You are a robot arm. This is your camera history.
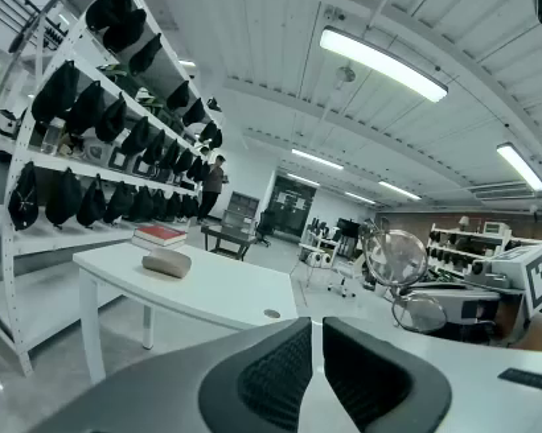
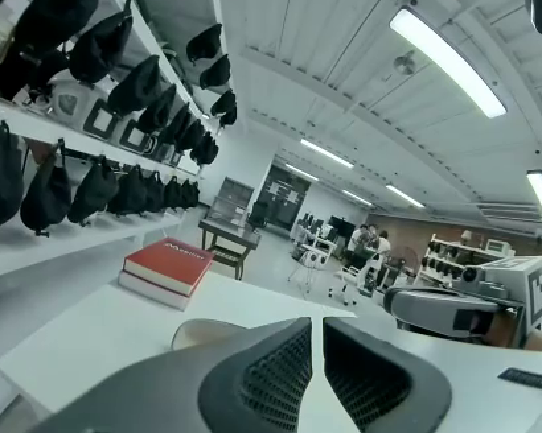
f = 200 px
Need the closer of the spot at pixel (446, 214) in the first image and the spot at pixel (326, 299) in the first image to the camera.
The spot at pixel (326, 299) in the first image
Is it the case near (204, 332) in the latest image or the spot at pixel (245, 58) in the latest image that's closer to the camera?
The case near (204, 332) in the latest image
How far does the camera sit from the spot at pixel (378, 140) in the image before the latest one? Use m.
Approx. 2.87 meters
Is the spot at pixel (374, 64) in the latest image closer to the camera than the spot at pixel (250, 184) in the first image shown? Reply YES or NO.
YES
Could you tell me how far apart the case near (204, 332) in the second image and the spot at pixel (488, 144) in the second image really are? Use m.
Approx. 3.33 meters
